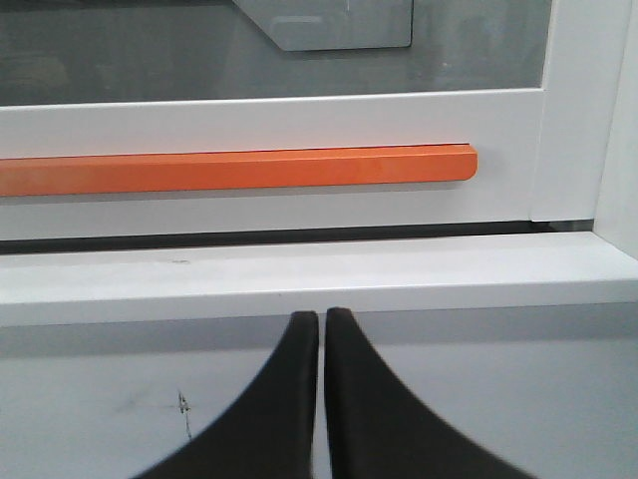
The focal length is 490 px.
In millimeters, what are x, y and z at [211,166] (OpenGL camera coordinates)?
(-80, 43, -365)

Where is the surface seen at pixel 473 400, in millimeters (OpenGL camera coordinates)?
(124, -143, -403)

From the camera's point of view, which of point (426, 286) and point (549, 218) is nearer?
point (426, 286)

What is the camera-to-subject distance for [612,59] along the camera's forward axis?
0.35 metres

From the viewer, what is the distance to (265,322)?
358 mm

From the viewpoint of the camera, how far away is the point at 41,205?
0.39 metres

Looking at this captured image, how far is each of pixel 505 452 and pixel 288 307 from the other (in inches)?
8.78

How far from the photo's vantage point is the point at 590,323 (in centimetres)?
35.4

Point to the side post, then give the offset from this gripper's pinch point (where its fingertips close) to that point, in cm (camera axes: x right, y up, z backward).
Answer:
(588, 110), offset (19.7, 11.3, -24.4)

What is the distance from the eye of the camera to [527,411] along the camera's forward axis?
0.38 metres

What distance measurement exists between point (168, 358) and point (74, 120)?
191mm

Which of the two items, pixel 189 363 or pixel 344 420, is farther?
pixel 189 363

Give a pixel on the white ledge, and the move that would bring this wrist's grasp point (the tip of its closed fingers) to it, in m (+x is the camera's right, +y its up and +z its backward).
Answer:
[300,274], offset (-0.014, -0.008, -0.241)

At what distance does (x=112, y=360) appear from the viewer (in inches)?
14.73

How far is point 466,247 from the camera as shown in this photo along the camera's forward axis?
0.39 m

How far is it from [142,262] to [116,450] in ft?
0.55

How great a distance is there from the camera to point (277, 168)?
366 mm

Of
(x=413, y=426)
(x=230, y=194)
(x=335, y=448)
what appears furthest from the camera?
(x=230, y=194)

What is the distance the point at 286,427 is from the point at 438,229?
0.35 meters
